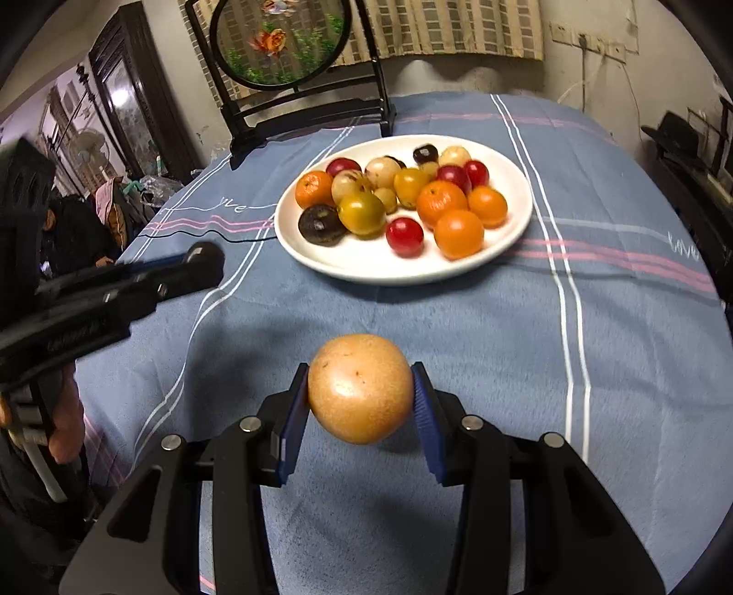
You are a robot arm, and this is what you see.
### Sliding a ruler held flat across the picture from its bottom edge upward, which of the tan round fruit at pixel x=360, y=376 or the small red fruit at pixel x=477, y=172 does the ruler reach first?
The tan round fruit

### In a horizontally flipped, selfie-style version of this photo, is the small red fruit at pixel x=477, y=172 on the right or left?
Left

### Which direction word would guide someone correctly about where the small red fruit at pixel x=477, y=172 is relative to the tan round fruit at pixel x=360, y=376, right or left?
Right

